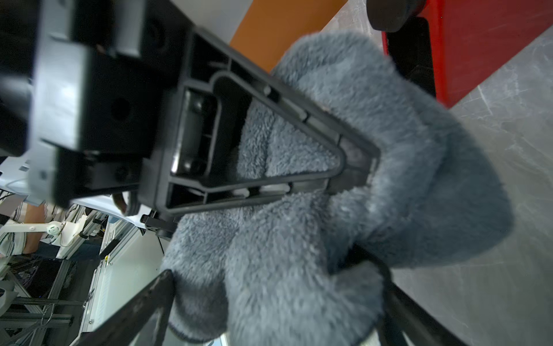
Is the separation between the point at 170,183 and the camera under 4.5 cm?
no
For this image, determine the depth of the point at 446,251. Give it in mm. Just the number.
75
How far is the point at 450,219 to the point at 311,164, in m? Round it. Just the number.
0.05
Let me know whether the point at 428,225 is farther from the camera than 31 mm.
yes
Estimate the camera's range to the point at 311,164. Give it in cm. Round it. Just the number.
7
